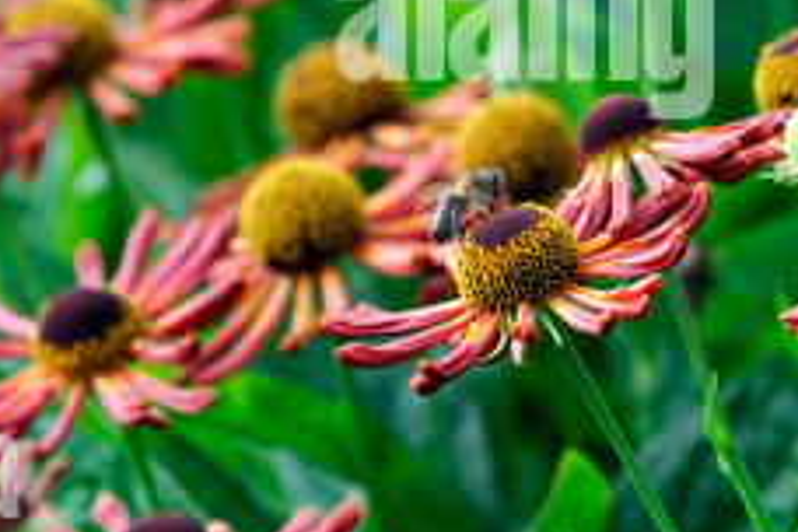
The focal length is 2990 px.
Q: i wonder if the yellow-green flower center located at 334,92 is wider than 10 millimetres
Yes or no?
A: yes
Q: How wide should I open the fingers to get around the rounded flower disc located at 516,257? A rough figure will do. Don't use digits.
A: eighteen millimetres
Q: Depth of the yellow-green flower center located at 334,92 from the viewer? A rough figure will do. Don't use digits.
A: five hundred sixty-eight millimetres
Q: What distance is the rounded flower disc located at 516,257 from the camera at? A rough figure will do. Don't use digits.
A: four hundred thirty millimetres
